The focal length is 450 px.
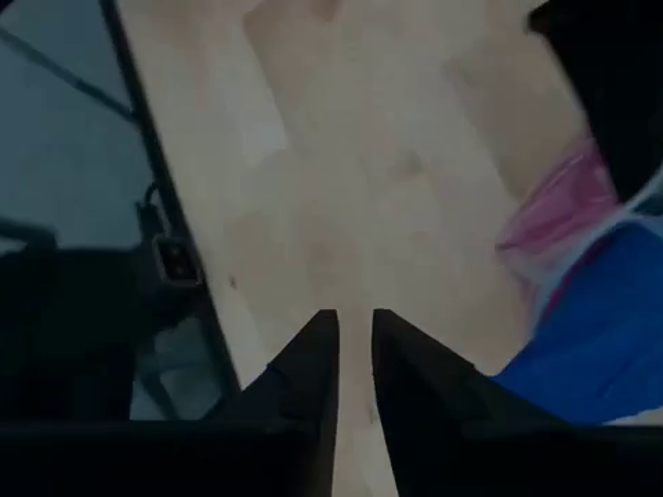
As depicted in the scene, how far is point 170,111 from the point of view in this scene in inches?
16.51

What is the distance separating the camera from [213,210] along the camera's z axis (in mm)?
389

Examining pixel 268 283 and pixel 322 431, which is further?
pixel 268 283

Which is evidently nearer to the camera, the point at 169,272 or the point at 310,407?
the point at 310,407

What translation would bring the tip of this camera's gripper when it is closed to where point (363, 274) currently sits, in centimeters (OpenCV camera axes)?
(1.8, 0.0, 22.6)

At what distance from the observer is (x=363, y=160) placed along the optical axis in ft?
1.134

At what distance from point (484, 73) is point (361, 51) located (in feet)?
0.318

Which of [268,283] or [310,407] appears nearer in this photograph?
[310,407]

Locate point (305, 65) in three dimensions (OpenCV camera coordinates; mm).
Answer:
(-22, -152, 373)

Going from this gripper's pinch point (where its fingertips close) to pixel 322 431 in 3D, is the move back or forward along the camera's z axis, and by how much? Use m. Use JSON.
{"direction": "back", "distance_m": 0.045}

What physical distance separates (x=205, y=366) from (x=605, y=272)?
0.306 meters

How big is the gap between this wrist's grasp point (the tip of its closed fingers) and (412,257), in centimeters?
22.2

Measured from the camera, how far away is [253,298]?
36.5 centimetres

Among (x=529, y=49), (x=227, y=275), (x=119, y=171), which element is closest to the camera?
(x=529, y=49)

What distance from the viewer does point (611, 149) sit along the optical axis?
156 millimetres

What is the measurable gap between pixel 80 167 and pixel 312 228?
270mm

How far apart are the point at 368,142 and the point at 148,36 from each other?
0.872ft

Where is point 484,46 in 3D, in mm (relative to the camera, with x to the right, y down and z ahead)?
(108, -144, 324)

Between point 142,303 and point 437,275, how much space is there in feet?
0.751

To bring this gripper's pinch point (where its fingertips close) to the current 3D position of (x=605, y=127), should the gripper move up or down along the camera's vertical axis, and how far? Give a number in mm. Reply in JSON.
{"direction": "up", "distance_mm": 60}

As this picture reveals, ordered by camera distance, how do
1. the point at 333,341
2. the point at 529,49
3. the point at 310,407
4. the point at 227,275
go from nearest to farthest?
the point at 310,407 → the point at 333,341 → the point at 529,49 → the point at 227,275

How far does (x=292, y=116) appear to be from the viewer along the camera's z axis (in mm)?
372

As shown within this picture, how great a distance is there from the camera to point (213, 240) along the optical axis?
0.386 m

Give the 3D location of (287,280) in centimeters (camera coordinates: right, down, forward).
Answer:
(-3.5, 2.6, 35.6)

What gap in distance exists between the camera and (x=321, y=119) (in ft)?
1.189

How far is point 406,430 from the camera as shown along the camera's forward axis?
79 millimetres

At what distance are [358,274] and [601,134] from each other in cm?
20.3
